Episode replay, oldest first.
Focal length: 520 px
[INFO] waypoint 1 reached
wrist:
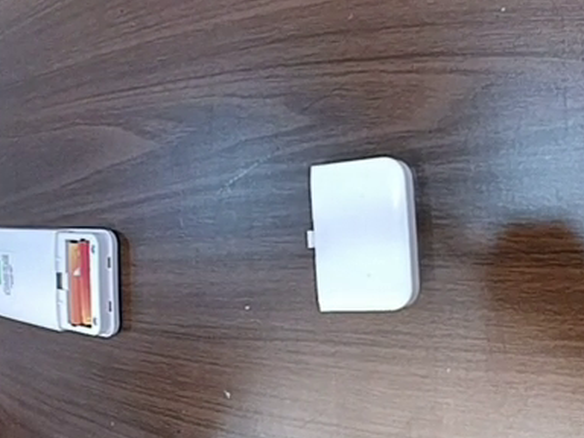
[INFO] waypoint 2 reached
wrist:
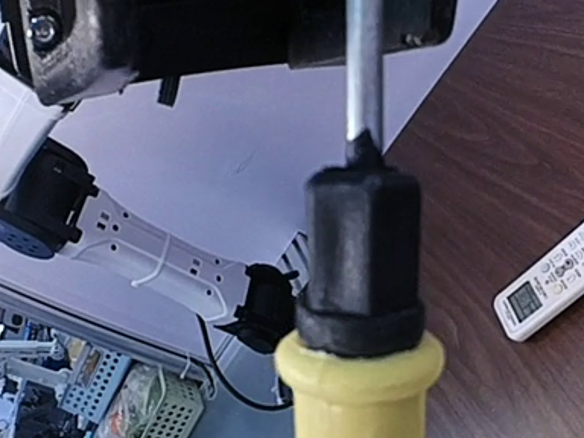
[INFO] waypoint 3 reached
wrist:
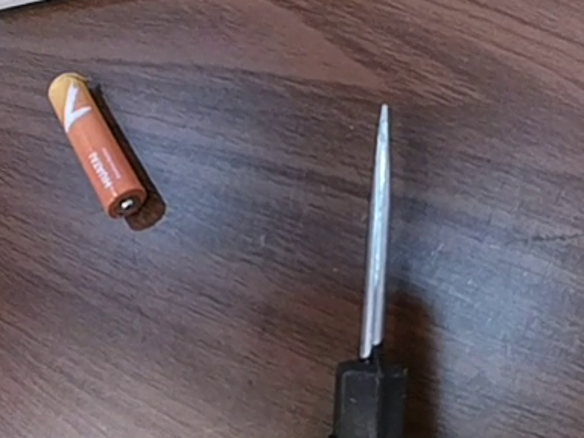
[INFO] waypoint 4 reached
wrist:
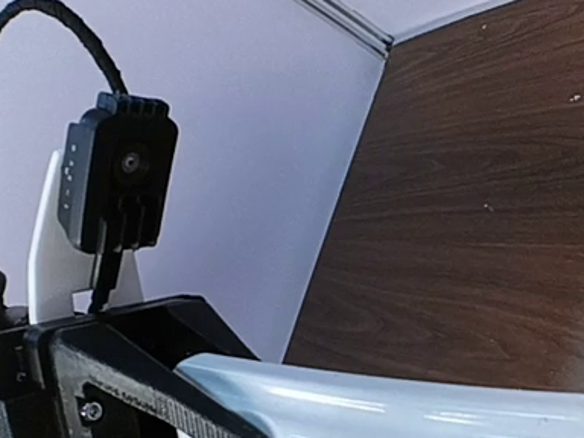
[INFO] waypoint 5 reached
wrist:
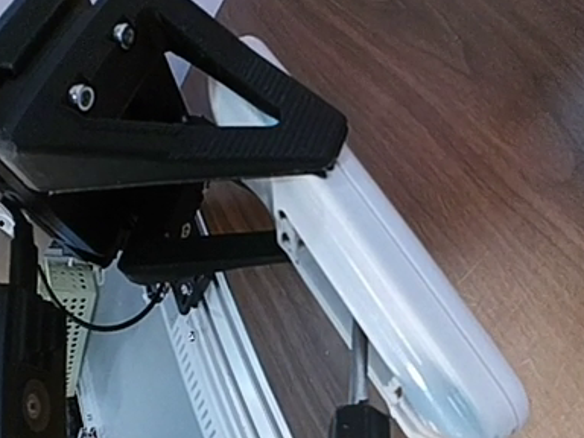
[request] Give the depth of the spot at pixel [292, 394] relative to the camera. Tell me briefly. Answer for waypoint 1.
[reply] Its depth is about 20.6 centimeters.
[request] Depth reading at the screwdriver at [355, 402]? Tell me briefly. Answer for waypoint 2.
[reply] 4.9 centimeters or so.
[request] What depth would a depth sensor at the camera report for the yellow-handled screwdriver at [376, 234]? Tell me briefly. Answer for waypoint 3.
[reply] Around 9.7 centimeters.
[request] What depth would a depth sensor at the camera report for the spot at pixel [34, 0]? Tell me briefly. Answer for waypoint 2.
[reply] 9.1 centimeters from the camera.
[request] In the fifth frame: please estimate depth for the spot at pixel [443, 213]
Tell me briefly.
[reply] It's 27.8 centimeters away.
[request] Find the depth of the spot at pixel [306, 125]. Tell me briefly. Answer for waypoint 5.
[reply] Its depth is about 12.1 centimeters.
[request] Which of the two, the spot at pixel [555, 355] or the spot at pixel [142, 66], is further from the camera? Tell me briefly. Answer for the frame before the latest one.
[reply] My answer is the spot at pixel [142, 66].
